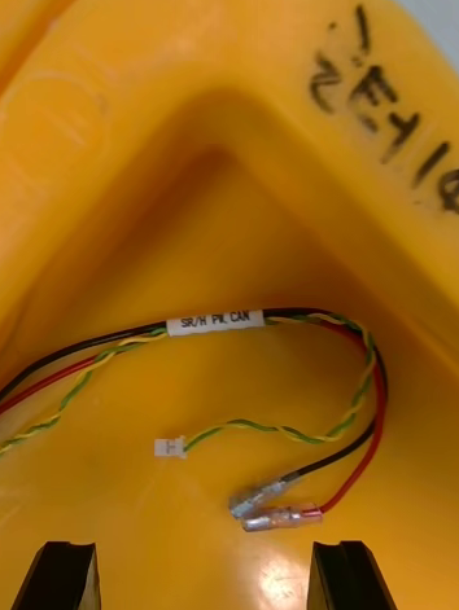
farther object (the surface at (x=256, y=334) | the surface at (x=138, y=588)) ... The surface at (x=138, y=588)
the surface at (x=234, y=240) distance from lens ... 12.7 cm
the surface at (x=306, y=545) depth ... 15.4 cm
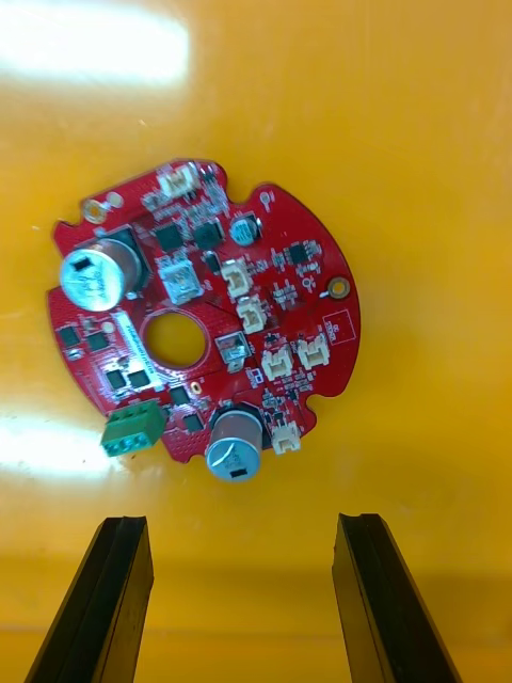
farther object (the surface at (x=290, y=526) | the surface at (x=174, y=168)) ... The surface at (x=290, y=526)
the surface at (x=306, y=170) distance from lens ... 11.7 cm
the surface at (x=470, y=560) depth ... 17.4 cm
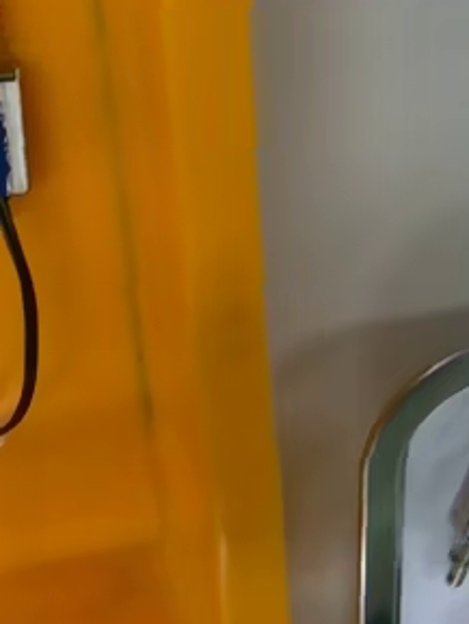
farther object (the surface at (x=392, y=128) | the surface at (x=465, y=510)) ... The surface at (x=465, y=510)
the surface at (x=89, y=33) distance from lens ... 19.9 cm
the surface at (x=323, y=467) depth ... 27.6 cm
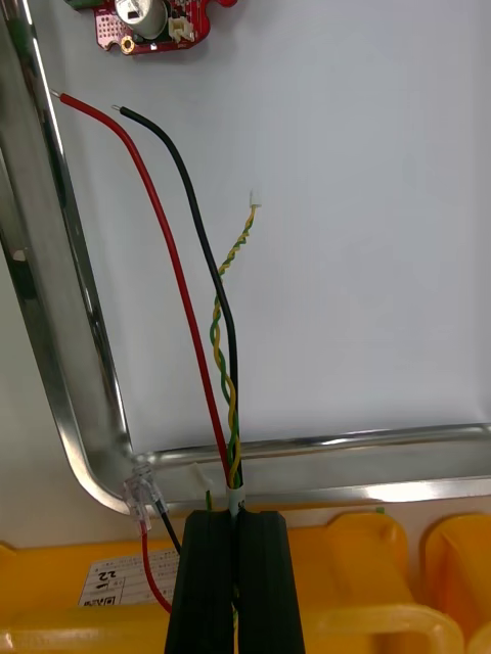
farther object (the surface at (x=405, y=517) | the surface at (x=144, y=86)) ... The surface at (x=405, y=517)
the surface at (x=247, y=495) distance from lens ... 20.5 cm
the surface at (x=117, y=294) depth ... 21.0 cm
